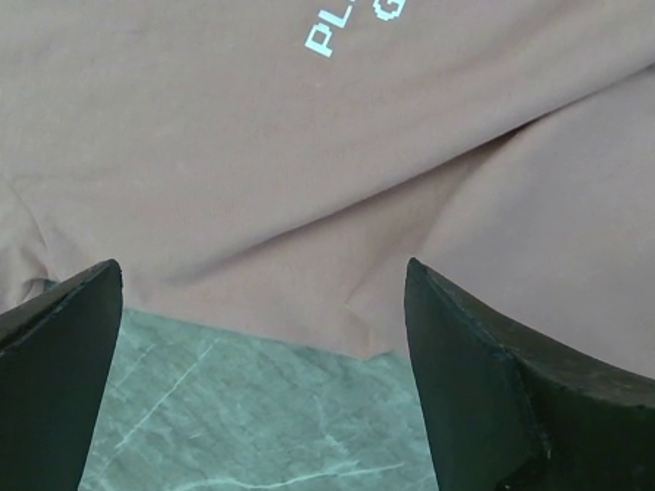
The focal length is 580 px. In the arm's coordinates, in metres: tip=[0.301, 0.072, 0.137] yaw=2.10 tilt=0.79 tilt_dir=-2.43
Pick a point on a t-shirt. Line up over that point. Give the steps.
T-shirt: pixel (254, 78)
Where the gripper would land: (320, 216)
Offset right in the picture: about -0.031 m
Offset up in the picture: about 0.063 m
Picture right, in the arm's axes = (cos(yaw), sin(yaw)) = (cos(2.10), sin(2.10)) = (-0.505, 0.863)
Picture up, in the arm's axes = (-sin(yaw), cos(yaw)) = (-0.863, -0.505)
Move = offset right * picture right + offset up * picture up = -0.031 * (-0.505, 0.863) + 0.063 * (-0.863, -0.505) = (-0.039, -0.059) m
New position = tip + move = (0.301, 0.072) + (-0.039, -0.059) = (0.262, 0.013) m
Length of the move = sqrt((-0.039)^2 + (-0.059)^2) = 0.071 m
Lined up before moving (within 0.02 m)? 0.071 >= 0.02, so no
